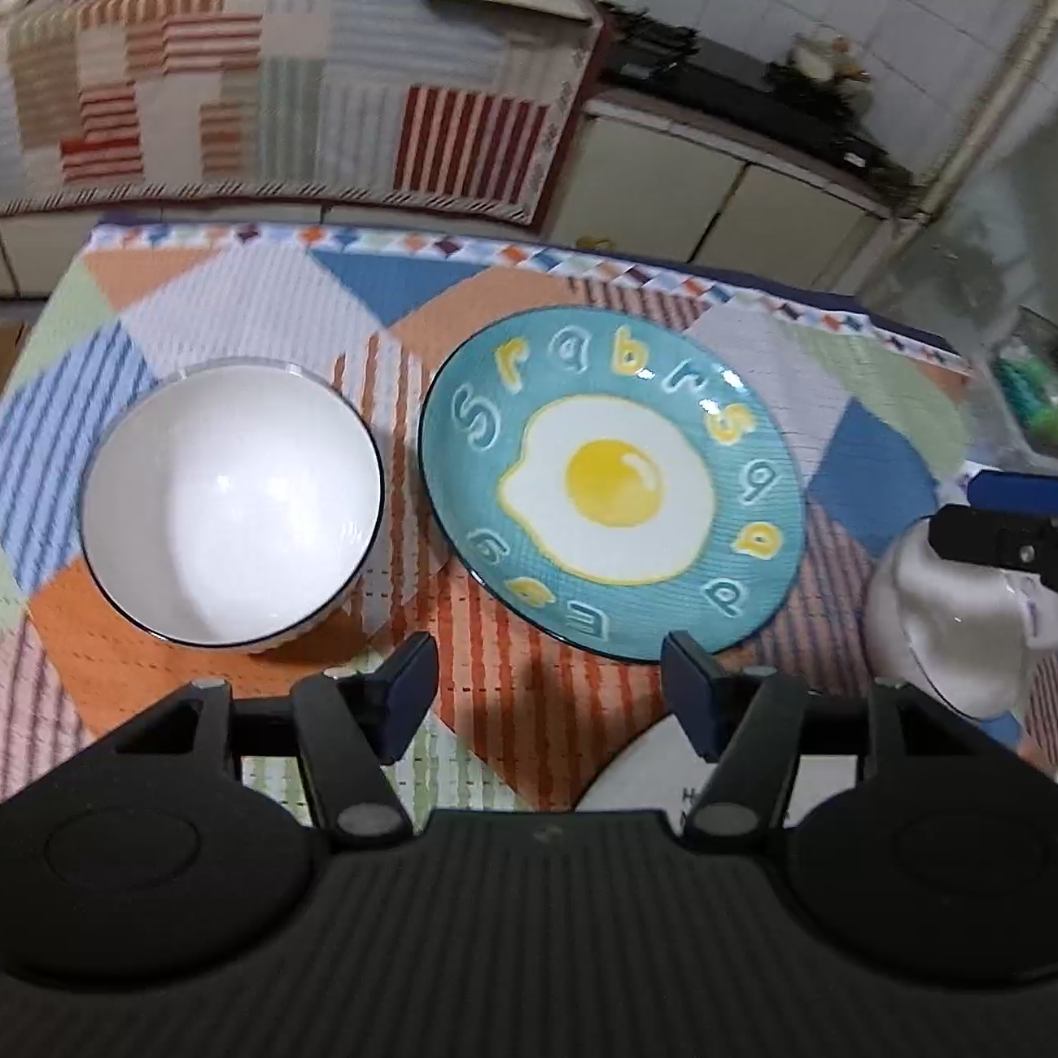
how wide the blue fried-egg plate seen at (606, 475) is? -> Around 0.194 meters
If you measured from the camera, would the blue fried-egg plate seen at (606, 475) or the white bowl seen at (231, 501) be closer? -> The white bowl
